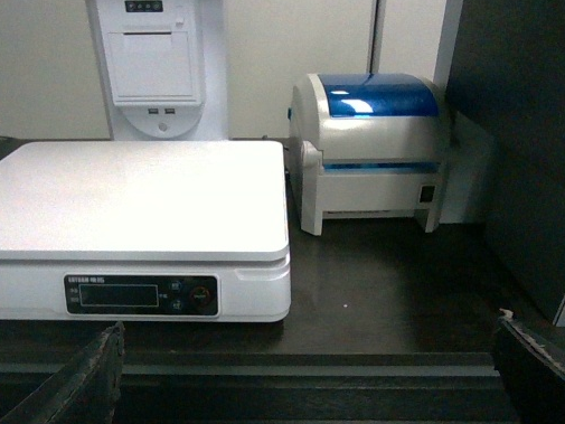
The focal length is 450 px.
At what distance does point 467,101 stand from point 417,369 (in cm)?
28.7

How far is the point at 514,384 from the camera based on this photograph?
91 millimetres

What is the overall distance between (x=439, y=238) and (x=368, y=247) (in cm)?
9.3

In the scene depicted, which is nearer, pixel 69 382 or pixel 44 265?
pixel 69 382

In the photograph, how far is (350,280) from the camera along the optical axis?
487 millimetres

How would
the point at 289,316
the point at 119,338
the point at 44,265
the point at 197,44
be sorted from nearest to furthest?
1. the point at 119,338
2. the point at 44,265
3. the point at 289,316
4. the point at 197,44

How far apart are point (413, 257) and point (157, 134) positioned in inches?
15.86

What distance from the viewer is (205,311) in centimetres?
37.8

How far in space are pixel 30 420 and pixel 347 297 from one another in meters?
0.409

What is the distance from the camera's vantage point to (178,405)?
40.3 centimetres

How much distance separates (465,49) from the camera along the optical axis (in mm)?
504

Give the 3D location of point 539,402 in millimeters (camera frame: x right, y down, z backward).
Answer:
(47, 35, -83)

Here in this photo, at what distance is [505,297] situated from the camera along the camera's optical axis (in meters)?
0.464

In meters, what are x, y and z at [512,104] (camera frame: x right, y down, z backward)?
(0.196, -0.091, -0.400)

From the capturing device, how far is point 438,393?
1.342 ft

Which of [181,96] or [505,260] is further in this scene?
[181,96]

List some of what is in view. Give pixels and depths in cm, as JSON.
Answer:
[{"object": "blue lid", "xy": [380, 97], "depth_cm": 52.2}]

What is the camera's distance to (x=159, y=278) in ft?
1.209
